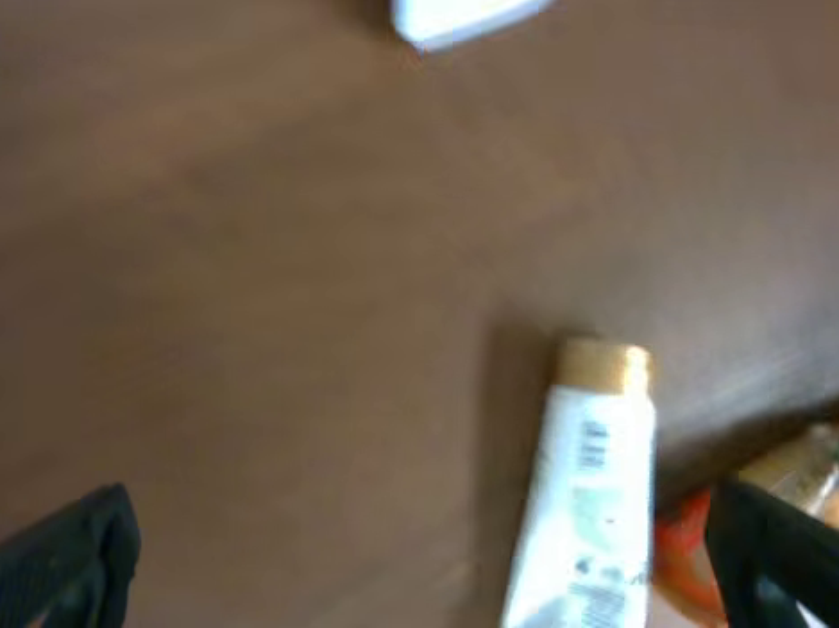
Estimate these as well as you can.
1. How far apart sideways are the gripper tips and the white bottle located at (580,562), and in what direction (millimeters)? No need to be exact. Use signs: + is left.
-79
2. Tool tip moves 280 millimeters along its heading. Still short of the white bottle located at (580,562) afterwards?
no
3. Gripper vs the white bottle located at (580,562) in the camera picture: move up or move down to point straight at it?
down
